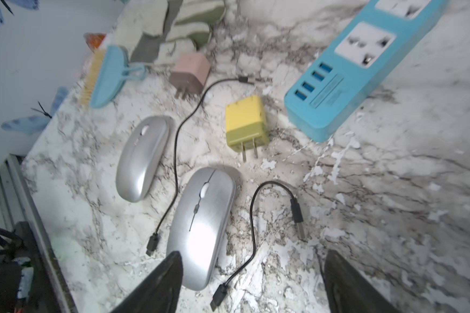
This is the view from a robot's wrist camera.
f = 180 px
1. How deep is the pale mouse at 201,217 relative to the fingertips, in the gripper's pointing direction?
6.7 cm
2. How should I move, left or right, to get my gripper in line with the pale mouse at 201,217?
Left
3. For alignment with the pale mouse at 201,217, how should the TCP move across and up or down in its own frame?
Left by 4.5 cm and down by 3.4 cm
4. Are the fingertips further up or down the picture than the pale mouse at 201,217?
Down
